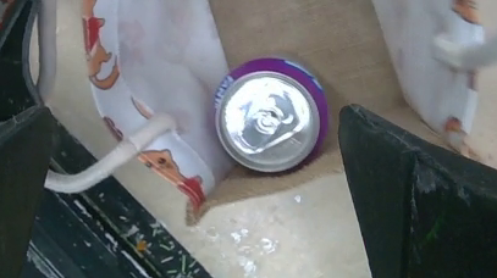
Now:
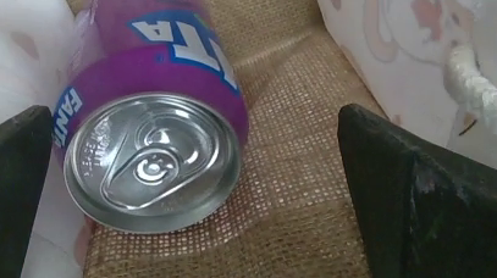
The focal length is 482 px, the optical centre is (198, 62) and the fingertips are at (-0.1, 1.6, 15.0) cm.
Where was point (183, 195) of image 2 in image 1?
[283, 150]
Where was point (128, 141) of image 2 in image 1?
[254, 103]
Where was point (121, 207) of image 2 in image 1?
[245, 149]
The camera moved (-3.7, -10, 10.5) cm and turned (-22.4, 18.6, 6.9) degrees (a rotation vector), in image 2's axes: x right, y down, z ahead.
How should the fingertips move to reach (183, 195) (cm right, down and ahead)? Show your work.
Match in image 1: (283, 150)
Lens distortion: small
With the camera's turn undone = (283, 150) rotated by (22.4, -18.6, -6.9) degrees = (122, -43)
Shift in y = -43 − 195 = -238 px
Pixels from centre = -43 − 62 = -105 px
Depth = (focal length × move down − pixels from centre × move ahead) ÷ shift = (482 × (-10) − (-105) × 10.5) ÷ (-238) = (-4820 − (-1102.5)) ÷ (-238) = -3717.5 ÷ (-238) = 15.6 cm
Right of the camera = (x − centre x) × depth ÷ focal length = (183 − 198) × 15.6 ÷ 482 = -0.5 cm
Down from the camera = (y − centre y) × depth ÷ focal length = (195 − 62) × 15.6 ÷ 482 = 4.3 cm
Offset = (right, down, depth) − fingertips = (-0.5, 4.3, 15.6) − (-0.1, 1.6, 15.0) = (-0.4, 2.7, 0.6) cm
Would closing now pinch that exact spot? no
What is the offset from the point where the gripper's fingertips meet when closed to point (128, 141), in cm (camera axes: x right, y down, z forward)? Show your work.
Match in image 1: (254, 103)
Lens distortion: small
With the camera's turn undone = (254, 103) rotated by (22.4, -18.6, -6.9) degrees = (86, -90)
Shift in y = -90 − 141 = -231 px
Pixels from centre = -90 − 62 = -152 px
Depth = (focal length × move down − pixels from centre × move ahead) ÷ shift = (482 × (-10) − (-152) × 10.5) ÷ (-231) = (-4820 − (-1596)) ÷ (-231) = -3224 ÷ (-231) = 14.0 cm
Right of the camera = (x − centre x) × depth ÷ focal length = (128 − 198) × 14.0 ÷ 482 = -2.0 cm
Down from the camera = (y − centre y) × depth ÷ focal length = (141 − 62) × 14.0 ÷ 482 = 2.3 cm
Offset = (right, down, depth) − fingertips = (-2.0, 2.3, 14.0) − (-0.1, 1.6, 15.0) = (-1.9, 0.7, -1.0) cm
Would closing now pinch that exact spot? yes
